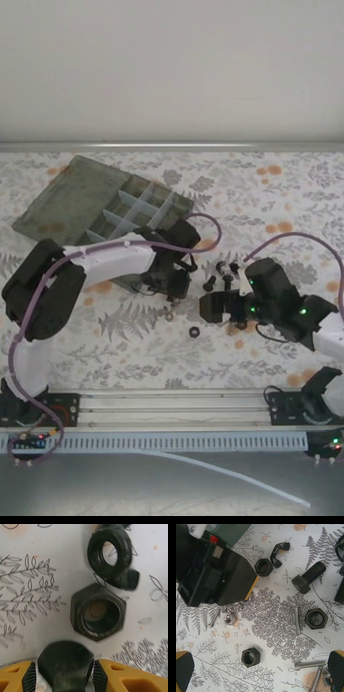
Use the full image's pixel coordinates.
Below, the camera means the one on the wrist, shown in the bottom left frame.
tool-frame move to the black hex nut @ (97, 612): right: 1.6 cm, up: 2.7 cm, forward: 1.3 cm
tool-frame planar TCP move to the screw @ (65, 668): right: 0.0 cm, up: 0.9 cm
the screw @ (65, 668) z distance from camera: 8.3 cm
